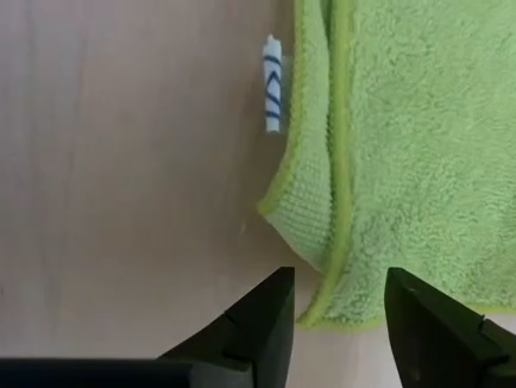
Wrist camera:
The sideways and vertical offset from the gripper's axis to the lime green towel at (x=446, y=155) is 1.5 in to the right and 1.2 in up.
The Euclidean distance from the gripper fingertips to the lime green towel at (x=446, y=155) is 2.5 in.
